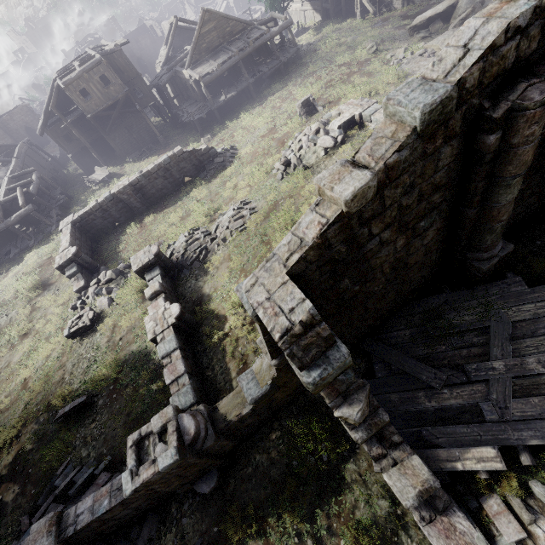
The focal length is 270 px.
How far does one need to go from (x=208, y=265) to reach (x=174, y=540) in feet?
34.4

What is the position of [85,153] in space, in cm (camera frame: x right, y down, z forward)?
(-2377, -1511, 3466)

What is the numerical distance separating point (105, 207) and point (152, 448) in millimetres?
19820

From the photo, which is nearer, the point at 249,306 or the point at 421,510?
the point at 249,306

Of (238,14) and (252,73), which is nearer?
(252,73)

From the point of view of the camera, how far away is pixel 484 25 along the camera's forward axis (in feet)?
12.3

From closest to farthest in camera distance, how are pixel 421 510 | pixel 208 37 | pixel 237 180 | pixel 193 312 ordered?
pixel 421 510 → pixel 193 312 → pixel 237 180 → pixel 208 37

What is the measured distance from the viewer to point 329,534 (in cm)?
614

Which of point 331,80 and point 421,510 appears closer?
point 421,510

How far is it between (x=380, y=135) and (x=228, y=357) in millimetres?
8729

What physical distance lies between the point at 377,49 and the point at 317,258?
27416 millimetres

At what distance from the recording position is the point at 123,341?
13336 mm

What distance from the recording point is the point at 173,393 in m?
9.08

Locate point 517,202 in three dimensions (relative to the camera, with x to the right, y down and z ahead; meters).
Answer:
(6.49, -1.86, 7.22)

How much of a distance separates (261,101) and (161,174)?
1380 cm

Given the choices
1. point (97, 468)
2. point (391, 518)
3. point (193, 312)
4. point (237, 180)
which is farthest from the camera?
point (237, 180)

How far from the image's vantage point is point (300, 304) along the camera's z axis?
3.92 metres

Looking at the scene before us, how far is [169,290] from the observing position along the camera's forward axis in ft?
44.2

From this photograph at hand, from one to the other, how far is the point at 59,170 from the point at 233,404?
44179 mm

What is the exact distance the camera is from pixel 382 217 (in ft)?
15.7

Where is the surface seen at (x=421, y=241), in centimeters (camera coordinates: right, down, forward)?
(329, -68, 600)

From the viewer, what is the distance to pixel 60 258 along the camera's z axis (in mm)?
17578

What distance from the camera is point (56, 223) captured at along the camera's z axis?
1012 inches
